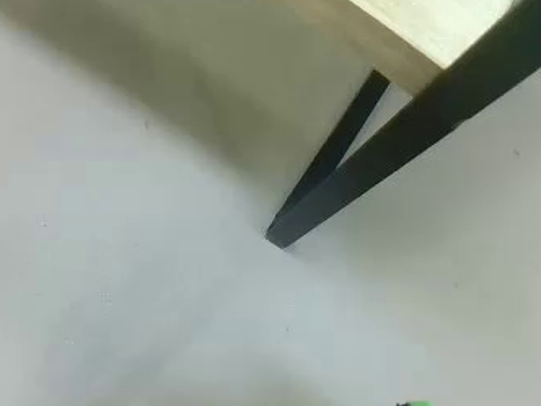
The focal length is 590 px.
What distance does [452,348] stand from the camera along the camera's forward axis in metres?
0.273

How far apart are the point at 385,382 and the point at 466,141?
13.5 centimetres

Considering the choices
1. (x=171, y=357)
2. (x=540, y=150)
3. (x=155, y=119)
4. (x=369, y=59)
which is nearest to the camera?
(x=369, y=59)

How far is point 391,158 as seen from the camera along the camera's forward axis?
0.497 ft

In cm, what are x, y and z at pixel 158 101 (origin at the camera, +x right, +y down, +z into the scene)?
(-5.2, -4.9, 27.2)

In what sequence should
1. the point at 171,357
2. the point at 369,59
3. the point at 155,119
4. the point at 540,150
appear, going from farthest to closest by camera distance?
the point at 540,150 > the point at 155,119 > the point at 171,357 > the point at 369,59

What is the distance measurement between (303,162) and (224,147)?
0.127 ft

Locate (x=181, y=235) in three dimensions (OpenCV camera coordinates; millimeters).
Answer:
(-40, 14, 258)

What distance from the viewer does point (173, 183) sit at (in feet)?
0.864

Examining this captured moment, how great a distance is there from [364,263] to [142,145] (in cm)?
11.7

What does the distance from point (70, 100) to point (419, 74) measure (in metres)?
0.190

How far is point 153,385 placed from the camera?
0.785 ft

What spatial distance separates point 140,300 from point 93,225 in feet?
0.130

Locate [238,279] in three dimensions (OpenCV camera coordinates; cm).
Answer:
(-1.4, 3.4, 25.9)

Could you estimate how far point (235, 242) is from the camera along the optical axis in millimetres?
263

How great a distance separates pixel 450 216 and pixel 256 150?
0.341 feet

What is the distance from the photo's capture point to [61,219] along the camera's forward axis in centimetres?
24.8

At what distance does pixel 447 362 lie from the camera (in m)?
0.271

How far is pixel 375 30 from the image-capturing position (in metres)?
0.119

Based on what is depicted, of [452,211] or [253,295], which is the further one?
[452,211]

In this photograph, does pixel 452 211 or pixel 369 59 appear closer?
pixel 369 59

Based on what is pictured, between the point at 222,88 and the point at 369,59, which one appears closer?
the point at 369,59

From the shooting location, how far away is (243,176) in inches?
10.68
